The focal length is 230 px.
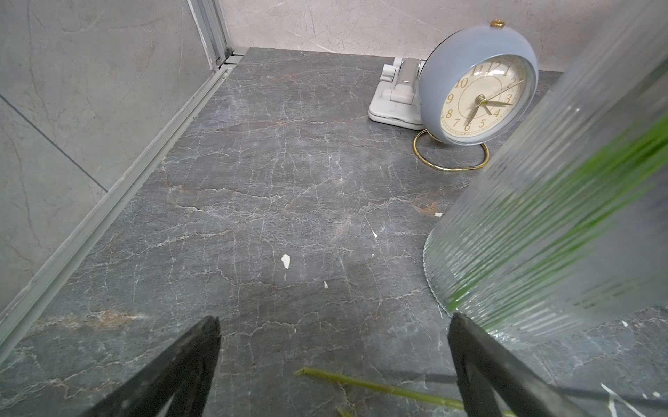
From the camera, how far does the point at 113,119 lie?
267 mm

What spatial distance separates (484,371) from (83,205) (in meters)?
0.361

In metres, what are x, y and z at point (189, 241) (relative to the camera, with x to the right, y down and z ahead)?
(-0.113, 0.031, 0.183)

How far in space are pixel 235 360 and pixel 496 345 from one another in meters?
0.135

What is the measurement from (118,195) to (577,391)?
0.429 metres

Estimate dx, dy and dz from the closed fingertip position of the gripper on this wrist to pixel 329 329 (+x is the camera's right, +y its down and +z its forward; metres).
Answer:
(-0.003, 0.027, 0.053)

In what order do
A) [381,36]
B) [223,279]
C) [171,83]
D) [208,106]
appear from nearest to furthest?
[223,279]
[208,106]
[171,83]
[381,36]

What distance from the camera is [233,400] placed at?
0.128m

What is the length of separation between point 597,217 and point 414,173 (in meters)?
0.150

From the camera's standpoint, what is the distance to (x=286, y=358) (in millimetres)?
139

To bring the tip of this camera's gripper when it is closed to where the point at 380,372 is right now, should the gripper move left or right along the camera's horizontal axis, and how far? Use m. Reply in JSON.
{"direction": "right", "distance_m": 0.027}

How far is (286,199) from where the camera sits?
8.16 inches

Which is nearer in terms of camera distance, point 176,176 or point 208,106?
point 176,176

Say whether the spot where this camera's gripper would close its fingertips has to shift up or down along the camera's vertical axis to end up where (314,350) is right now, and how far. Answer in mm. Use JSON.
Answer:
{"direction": "down", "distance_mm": 35}

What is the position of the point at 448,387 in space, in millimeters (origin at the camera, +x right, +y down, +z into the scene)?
(65, 100, 132)

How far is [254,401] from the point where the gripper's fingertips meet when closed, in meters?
0.076

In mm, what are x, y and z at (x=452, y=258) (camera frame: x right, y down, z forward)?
(72, 33, 141)

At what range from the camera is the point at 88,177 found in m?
0.250

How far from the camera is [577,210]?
0.272 ft

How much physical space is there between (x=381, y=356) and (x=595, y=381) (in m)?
0.121

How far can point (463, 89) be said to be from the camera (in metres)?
0.187

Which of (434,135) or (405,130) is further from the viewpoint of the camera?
(405,130)

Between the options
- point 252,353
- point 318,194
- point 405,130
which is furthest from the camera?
point 405,130

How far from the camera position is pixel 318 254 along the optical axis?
0.177 meters

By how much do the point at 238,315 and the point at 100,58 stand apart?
11.66 inches

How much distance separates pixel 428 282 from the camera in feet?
0.541

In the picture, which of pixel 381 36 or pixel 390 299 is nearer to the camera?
pixel 390 299
